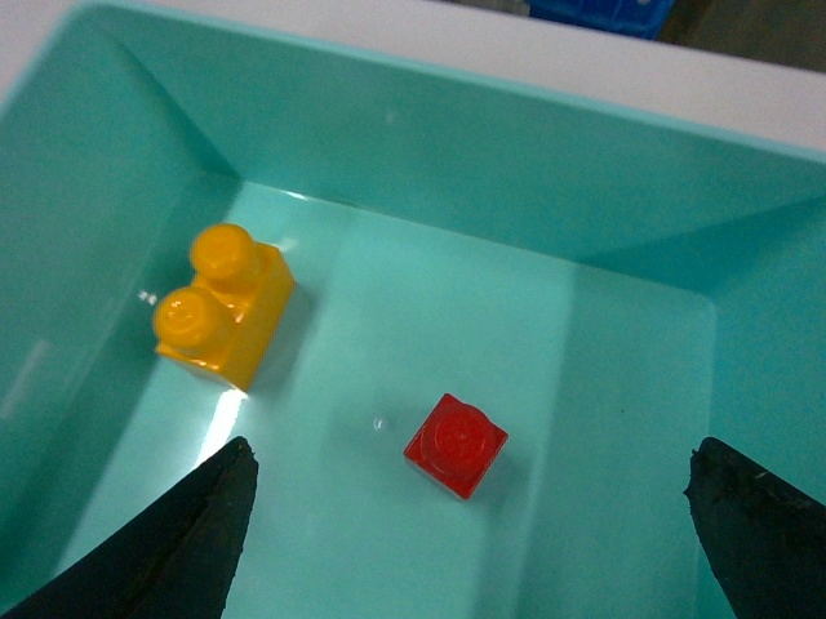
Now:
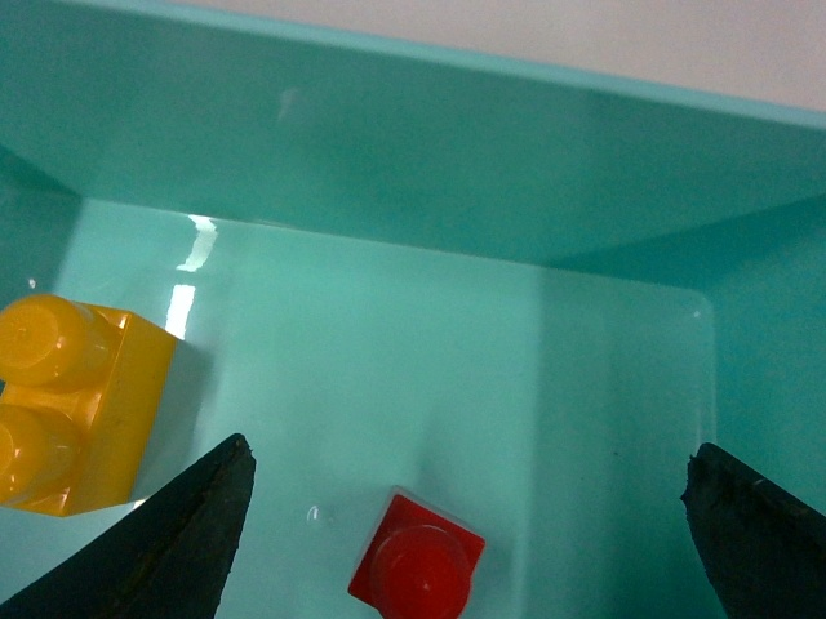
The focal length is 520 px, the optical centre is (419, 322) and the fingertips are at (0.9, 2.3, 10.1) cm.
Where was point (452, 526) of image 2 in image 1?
[484, 416]
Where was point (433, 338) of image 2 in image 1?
[484, 305]
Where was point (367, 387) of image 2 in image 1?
[429, 335]
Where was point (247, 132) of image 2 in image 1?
[366, 136]
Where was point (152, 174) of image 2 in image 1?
[293, 165]
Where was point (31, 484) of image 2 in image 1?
[202, 345]
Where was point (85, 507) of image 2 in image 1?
[227, 378]
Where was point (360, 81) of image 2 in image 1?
[442, 105]
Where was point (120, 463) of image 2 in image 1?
[249, 357]
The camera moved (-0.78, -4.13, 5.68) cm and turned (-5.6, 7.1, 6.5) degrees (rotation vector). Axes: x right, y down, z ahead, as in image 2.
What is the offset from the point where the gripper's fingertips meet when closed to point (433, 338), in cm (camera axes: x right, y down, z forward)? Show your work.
In image 1: (484, 305)
Lens distortion: small
With the camera's turn undone = (484, 305) rotated by (5.6, -7.1, -6.5) degrees = (414, 251)
Disparity in y = 251 − 338 = -87 px
Pixels from centre = 251 − 322 = -71 px
Depth = (focal length × move down − pixels from centre × move ahead) ÷ disparity = (520 × (-4.13) − (-71) × 5.68) ÷ (-87) = (-2147.6 − (-403.28)) ÷ (-87) = -1744.32 ÷ (-87) = 20.0 cm
Right of the camera = (x − centre x) × depth ÷ focal length = (433 − 419) × 20.0 ÷ 520 = 0.5 cm
Down from the camera = (y − centre y) × depth ÷ focal length = (338 − 322) × 20.0 ÷ 520 = 0.6 cm
Offset = (right, down, depth) − fingertips = (0.5, 0.6, 20.0) − (0.9, 2.3, 10.1) = (-0.4, -1.7, 9.9) cm
Between the fingers? no
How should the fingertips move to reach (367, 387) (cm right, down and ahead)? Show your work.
In image 1: (429, 335)
Lens distortion: small
With the camera's turn undone = (429, 335) rotated by (5.6, -7.1, -6.5) degrees = (363, 287)
Disparity in y = 287 − 387 = -100 px
Pixels from centre = 287 − 322 = -35 px
Depth = (focal length × move down − pixels from centre × move ahead) ÷ disparity = (520 × (-4.13) − (-35) × 5.68) ÷ (-100) = (-2147.6 − (-198.8)) ÷ (-100) = -1948.8 ÷ (-100) = 19.5 cm
Right of the camera = (x − centre x) × depth ÷ focal length = (367 − 419) × 19.5 ÷ 520 = -1.9 cm
Down from the camera = (y − centre y) × depth ÷ focal length = (387 − 322) × 19.5 ÷ 520 = 2.4 cm
Offset = (right, down, depth) − fingertips = (-1.9, 2.4, 19.5) − (0.9, 2.3, 10.1) = (-2.8, 0.1, 9.4) cm
Between the fingers? no
